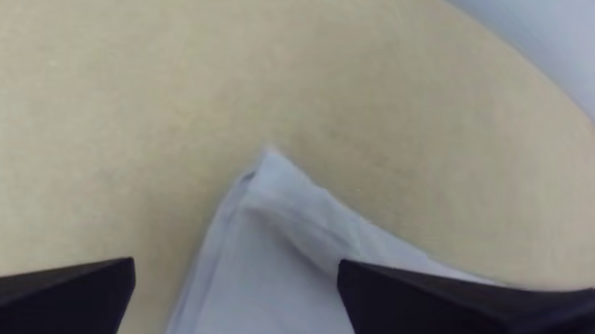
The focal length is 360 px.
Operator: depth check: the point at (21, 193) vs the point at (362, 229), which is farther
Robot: The point at (362, 229)
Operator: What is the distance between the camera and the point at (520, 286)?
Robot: Approximately 20.8 cm
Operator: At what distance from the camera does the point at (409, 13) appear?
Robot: Approximately 21.8 cm
